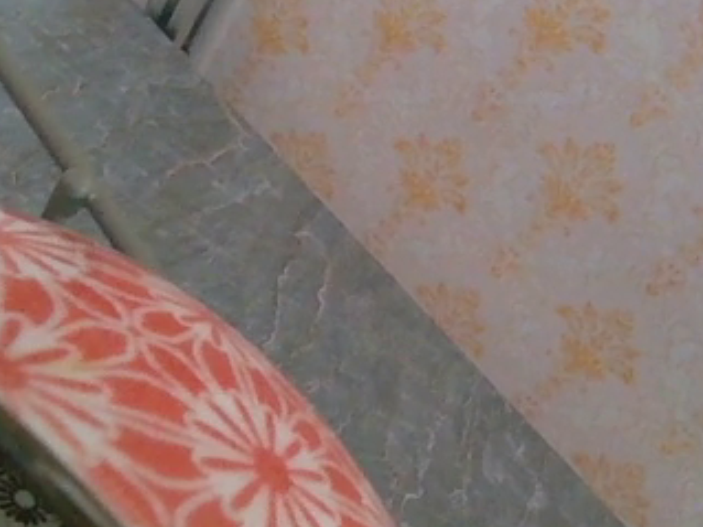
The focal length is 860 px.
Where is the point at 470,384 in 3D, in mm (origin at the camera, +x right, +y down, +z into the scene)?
(64, 65, 456)

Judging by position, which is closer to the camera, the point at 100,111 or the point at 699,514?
the point at 100,111

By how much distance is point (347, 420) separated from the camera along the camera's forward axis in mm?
388

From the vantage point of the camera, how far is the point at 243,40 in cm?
57.7

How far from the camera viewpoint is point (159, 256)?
0.396 metres

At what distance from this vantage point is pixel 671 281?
459 mm

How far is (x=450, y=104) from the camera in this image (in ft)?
1.662

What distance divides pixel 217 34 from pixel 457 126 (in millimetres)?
182

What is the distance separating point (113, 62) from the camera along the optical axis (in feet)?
1.583

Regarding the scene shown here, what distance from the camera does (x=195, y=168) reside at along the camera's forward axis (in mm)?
455

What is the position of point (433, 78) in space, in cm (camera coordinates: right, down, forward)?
(4.9, -10.9, 50.9)

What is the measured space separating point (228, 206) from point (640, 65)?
0.226m

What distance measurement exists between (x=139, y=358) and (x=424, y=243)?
0.481 meters

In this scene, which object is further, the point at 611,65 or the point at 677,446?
the point at 677,446

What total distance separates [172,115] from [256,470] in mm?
436

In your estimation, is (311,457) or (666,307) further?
(666,307)

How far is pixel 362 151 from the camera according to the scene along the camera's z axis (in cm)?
54.7
